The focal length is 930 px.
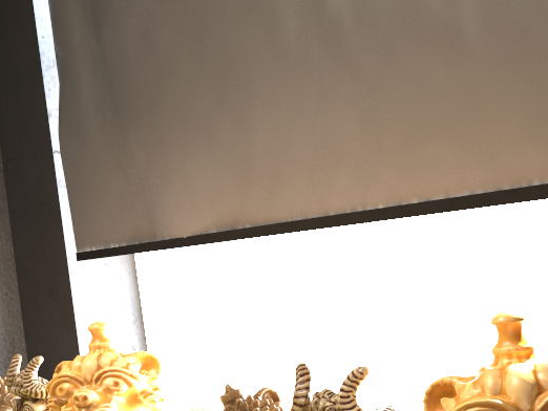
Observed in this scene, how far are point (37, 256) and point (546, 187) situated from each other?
225 centimetres

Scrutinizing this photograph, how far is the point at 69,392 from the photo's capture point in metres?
1.94

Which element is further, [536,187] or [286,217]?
[286,217]

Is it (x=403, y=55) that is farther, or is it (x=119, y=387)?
(x=403, y=55)

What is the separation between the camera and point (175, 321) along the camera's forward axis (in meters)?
4.16

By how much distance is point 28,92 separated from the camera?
3475 mm

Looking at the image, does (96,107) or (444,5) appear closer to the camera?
(444,5)

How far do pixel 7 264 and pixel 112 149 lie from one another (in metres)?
0.91

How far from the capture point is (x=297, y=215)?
2.41 m

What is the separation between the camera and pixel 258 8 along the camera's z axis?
243 cm

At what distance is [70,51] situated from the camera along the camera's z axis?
10.5 ft

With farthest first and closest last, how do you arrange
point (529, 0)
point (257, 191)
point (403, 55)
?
1. point (257, 191)
2. point (403, 55)
3. point (529, 0)

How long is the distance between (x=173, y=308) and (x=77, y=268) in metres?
0.85

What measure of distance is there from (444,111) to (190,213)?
991 mm

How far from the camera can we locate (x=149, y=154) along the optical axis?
2845 mm

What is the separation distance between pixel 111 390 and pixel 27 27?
1.92 meters

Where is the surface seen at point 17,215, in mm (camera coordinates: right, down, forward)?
(-1009, 38, 3646)

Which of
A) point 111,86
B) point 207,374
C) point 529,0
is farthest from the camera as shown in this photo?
point 207,374

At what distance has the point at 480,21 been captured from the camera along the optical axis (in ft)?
6.23

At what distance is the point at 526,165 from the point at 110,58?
1.57 m

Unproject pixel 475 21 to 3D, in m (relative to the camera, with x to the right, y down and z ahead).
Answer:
(0.42, -0.38, 1.91)

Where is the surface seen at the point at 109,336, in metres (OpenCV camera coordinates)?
(-0.60, 0.48, 3.45)

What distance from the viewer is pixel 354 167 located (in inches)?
87.7
